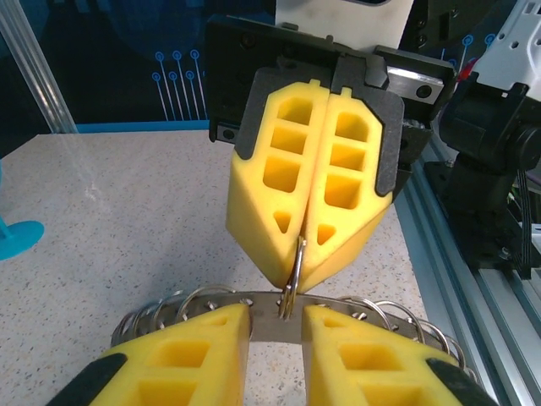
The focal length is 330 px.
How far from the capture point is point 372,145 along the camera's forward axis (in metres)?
0.104

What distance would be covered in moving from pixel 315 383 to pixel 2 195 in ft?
2.065

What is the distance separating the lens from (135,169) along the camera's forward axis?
548 millimetres

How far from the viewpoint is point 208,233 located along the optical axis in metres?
0.406

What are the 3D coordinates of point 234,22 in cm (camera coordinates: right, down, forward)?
(-1.3, -6.7, 12.1)

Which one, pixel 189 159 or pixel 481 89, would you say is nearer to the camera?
pixel 481 89

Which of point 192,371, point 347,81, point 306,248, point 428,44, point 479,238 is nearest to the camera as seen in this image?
point 192,371

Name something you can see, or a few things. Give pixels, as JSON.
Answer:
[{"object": "flat dark grey-green keyring", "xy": [266, 321]}]

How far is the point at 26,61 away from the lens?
2.144ft

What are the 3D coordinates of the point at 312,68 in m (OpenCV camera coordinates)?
(0.015, -0.049, 0.119)

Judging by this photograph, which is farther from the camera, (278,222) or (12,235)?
(12,235)

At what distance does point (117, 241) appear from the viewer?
0.407 m

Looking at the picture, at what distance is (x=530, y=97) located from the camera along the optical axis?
28.8 cm

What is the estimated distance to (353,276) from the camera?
1.096 feet

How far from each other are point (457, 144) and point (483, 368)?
0.211m

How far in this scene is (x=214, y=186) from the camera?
0.489 meters

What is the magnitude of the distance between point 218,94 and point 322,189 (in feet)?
0.239

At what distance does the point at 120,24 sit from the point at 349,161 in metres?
0.688
